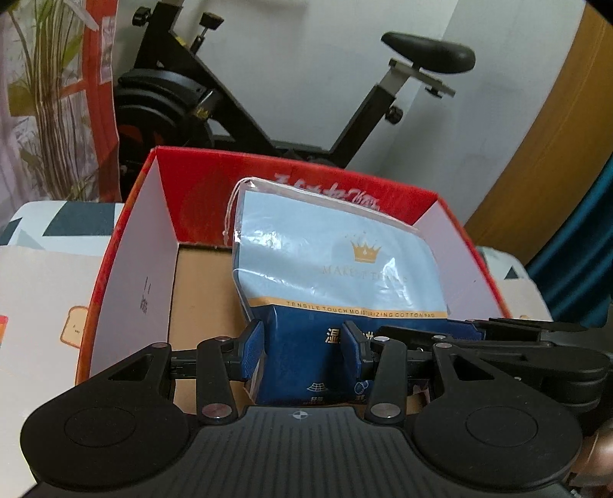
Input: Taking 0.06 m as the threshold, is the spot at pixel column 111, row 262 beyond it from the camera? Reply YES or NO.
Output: YES
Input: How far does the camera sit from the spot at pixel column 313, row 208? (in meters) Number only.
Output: 0.183
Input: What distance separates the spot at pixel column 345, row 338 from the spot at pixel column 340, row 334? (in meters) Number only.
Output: 0.012
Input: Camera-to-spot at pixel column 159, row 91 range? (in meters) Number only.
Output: 0.544
